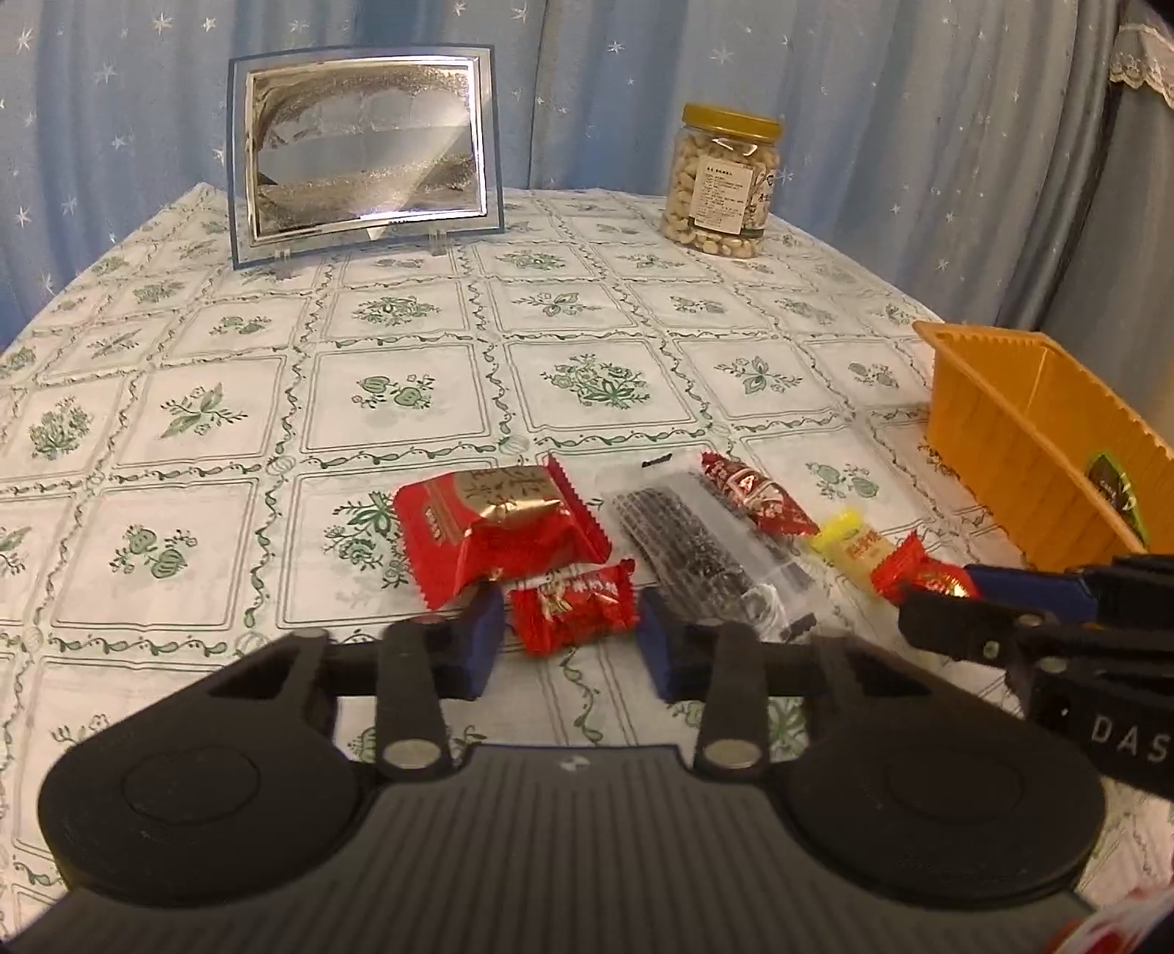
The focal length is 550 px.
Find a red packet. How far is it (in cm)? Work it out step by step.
Position in the image: (503, 521)
Opposite edges: (405, 551), (582, 501)
Size in pixels = √((582 − 405)² + (551 − 501)²) = 184 px
Real size ≈ 6.1 cm
Distance from the camera = focal length × real size ÷ size in pixels = 550 × 6.1 ÷ 184 = 18.2 cm
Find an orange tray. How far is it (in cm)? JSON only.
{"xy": [1021, 419], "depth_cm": 19.2}
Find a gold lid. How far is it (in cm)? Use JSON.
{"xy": [706, 117], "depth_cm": 40.8}
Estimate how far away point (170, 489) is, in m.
0.187
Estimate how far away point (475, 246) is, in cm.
41.0
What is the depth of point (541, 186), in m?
0.638
